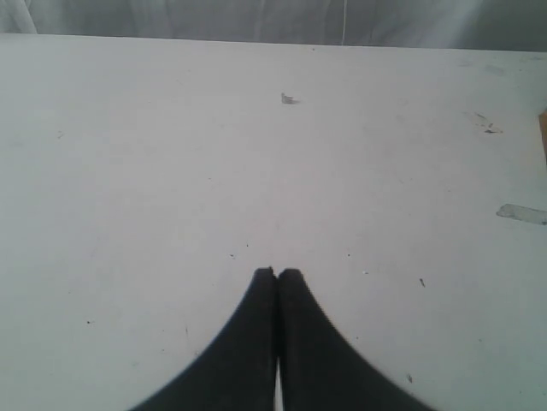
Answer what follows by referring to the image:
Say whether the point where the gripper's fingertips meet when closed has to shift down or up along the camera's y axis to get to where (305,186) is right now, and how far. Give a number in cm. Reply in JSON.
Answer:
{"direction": "up", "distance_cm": 3.2}

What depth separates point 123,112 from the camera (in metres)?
0.495

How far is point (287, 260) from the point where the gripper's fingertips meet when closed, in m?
0.202

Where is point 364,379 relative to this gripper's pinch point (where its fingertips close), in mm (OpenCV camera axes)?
(13, -1, -53)

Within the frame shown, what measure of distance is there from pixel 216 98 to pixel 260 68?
0.112 m

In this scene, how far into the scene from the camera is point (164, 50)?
0.655m

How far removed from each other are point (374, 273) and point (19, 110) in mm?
438

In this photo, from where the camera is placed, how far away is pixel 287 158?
428 millimetres

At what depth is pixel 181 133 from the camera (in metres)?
0.461

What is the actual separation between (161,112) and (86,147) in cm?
9.9

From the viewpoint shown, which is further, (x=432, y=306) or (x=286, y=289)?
(x=432, y=306)

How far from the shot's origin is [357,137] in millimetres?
466

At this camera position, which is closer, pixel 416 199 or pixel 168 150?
pixel 416 199

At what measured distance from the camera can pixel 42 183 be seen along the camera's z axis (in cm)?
38.5

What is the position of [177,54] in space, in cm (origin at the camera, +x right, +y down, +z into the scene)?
(-14.4, -20.1, 64.4)

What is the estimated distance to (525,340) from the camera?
274mm

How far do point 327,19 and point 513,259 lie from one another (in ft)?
1.653

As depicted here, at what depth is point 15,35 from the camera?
2.259 ft

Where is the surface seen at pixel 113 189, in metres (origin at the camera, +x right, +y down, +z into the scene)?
(-0.143, 0.003, 0.381)

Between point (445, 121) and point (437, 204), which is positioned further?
point (445, 121)

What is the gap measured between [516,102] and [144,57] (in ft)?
1.699

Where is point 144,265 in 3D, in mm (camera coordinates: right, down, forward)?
(-95, 58, 312)

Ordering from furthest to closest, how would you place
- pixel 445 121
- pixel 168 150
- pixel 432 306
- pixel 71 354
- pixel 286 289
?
pixel 445 121
pixel 168 150
pixel 432 306
pixel 71 354
pixel 286 289

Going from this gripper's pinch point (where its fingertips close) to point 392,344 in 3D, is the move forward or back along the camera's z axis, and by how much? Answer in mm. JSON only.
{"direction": "forward", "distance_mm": 148}

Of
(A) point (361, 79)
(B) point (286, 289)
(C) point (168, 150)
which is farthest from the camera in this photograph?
(A) point (361, 79)

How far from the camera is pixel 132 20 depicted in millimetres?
706

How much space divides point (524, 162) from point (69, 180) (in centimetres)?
45.0
